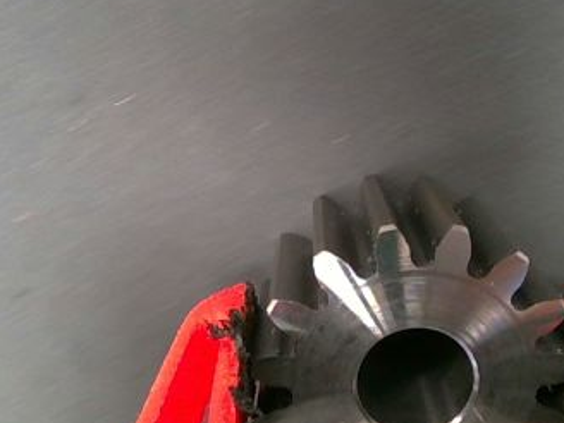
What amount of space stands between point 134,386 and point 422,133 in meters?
0.062

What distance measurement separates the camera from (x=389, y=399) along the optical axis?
8.7 centimetres

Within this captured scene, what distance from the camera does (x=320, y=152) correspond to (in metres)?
0.102

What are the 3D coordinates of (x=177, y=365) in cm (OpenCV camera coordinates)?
(-1.2, 1.8, 8.0)

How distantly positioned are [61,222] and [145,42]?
31 mm

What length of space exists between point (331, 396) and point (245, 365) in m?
0.012

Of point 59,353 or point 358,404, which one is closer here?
point 358,404

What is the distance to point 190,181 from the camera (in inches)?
4.09

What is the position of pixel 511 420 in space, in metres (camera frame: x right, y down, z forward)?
(0.030, 0.027, 0.086)

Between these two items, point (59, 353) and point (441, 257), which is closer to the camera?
point (441, 257)

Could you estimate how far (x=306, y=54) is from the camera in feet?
0.321

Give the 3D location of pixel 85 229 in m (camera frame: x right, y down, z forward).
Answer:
(-0.030, 0.003, 0.107)

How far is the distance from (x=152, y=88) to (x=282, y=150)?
0.021m

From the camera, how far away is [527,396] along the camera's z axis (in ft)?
0.281

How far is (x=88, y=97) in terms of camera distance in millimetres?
101

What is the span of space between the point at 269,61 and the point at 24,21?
0.118 feet

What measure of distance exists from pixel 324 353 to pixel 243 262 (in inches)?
1.01

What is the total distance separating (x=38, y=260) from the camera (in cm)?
10.9

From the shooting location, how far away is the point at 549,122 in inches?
3.89

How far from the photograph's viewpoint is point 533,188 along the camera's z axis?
102 mm

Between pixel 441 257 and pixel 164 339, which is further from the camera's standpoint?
pixel 164 339
